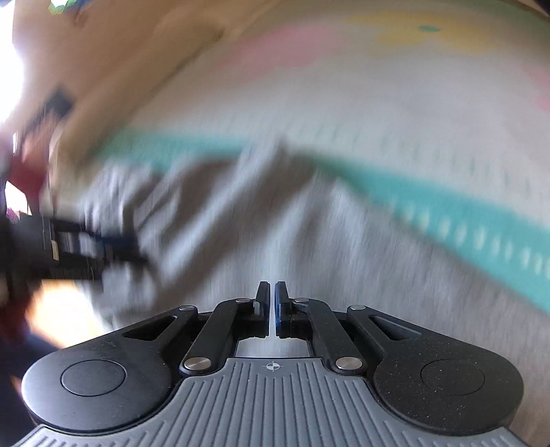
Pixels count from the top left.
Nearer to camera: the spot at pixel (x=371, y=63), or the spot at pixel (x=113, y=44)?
spot at pixel (x=371, y=63)
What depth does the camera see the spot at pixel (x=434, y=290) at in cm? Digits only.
14.3
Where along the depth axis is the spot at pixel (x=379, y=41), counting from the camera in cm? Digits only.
29.8
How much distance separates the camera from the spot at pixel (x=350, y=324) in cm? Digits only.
8.1
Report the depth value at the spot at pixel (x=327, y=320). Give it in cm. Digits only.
7.9
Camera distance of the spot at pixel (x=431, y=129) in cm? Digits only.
20.1
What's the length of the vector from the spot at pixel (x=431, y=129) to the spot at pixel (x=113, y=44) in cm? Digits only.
85.2
